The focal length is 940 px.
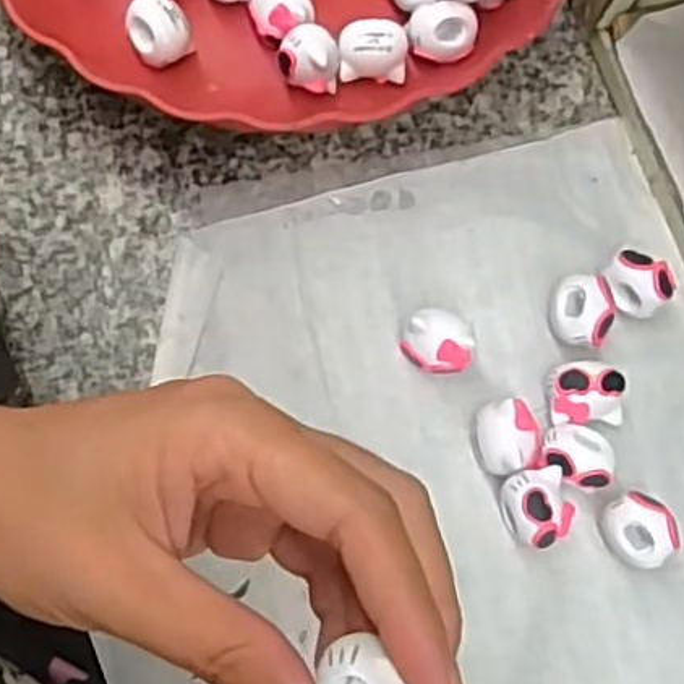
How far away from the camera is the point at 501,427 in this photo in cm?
32.0

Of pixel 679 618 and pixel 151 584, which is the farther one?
pixel 679 618

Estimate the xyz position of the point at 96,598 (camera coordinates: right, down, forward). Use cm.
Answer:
(-4.9, 5.1, 18.6)

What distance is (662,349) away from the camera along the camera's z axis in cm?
34.4

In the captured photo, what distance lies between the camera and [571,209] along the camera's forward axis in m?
0.357

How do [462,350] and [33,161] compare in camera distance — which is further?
[33,161]

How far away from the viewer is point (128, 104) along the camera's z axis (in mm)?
364

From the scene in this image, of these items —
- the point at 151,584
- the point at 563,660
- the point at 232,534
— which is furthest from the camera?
the point at 563,660

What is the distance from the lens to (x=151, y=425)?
0.188 m

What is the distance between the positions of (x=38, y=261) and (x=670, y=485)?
0.242m

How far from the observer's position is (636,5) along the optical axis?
346 millimetres

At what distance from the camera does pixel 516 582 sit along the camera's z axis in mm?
324

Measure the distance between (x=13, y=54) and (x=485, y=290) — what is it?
20.6 cm

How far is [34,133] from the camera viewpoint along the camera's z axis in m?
0.362

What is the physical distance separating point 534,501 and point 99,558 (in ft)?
0.545

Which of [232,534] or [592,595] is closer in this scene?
[232,534]

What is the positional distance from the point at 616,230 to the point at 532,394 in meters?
0.071

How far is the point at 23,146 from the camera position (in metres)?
0.360

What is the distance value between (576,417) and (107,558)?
0.624 feet

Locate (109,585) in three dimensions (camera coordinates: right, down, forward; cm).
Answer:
(-4.6, 4.9, 18.5)

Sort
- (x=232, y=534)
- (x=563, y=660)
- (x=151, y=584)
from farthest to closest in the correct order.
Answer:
(x=563, y=660)
(x=232, y=534)
(x=151, y=584)

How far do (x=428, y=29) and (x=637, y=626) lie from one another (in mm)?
227

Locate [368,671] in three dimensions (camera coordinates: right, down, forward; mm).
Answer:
(5, 63, 179)
